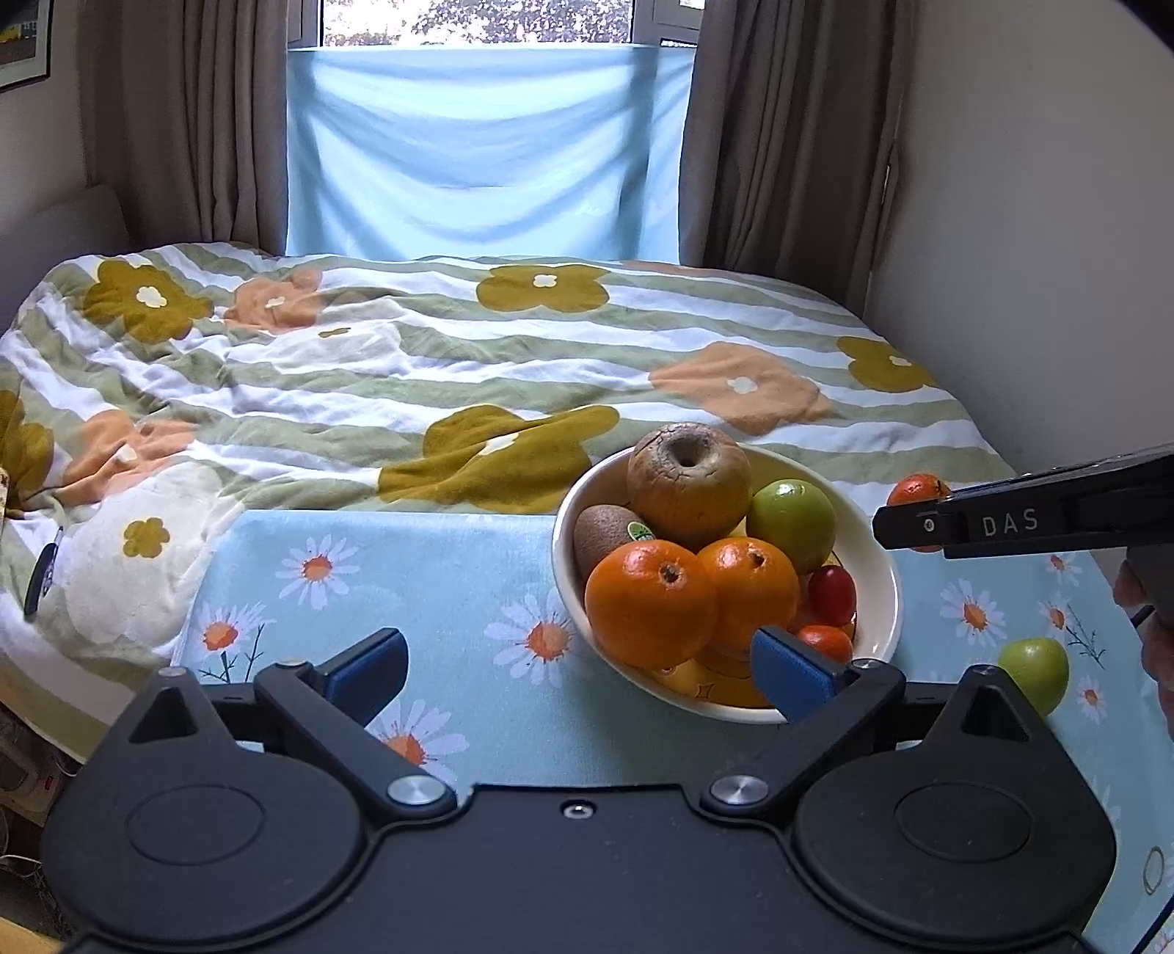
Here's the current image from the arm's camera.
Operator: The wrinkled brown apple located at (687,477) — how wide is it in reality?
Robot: The breadth of the wrinkled brown apple located at (687,477) is about 2.8 inches.
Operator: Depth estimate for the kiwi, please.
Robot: The depth of the kiwi is 10.9 inches.
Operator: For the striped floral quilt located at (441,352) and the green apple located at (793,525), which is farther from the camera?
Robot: Of the pair the striped floral quilt and the green apple located at (793,525), the one farther out is the striped floral quilt.
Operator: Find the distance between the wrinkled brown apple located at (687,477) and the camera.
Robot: From where the picture was taken, the wrinkled brown apple located at (687,477) is about 11.1 inches away.
